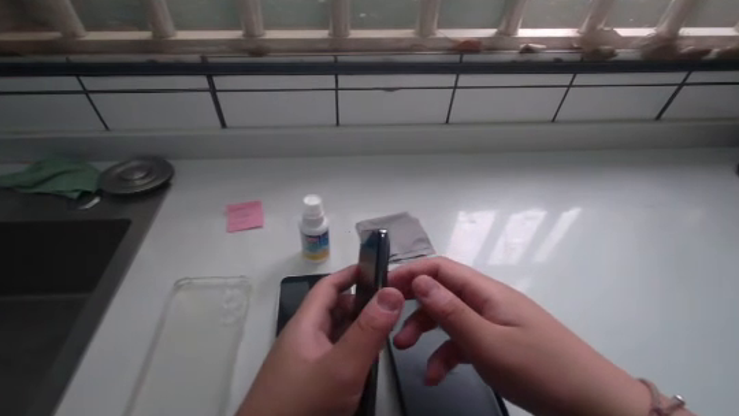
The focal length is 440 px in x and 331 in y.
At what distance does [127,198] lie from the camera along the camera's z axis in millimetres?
559

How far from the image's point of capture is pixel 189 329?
1.435 feet

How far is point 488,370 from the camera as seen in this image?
29.6 centimetres

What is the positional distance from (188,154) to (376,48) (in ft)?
1.07

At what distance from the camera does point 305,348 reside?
31.1 centimetres

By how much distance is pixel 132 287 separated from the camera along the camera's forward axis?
0.46m

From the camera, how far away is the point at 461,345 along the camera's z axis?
0.30 m

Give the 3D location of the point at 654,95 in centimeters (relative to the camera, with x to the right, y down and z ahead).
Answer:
(39.4, -20.2, 57.7)

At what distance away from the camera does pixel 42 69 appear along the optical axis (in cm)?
46.4

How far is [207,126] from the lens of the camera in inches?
22.21

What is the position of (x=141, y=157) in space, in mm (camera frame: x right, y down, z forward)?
(-312, -91, 594)

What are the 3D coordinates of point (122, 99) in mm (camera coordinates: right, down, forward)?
(-311, -177, 519)

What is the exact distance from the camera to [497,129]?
0.60 m
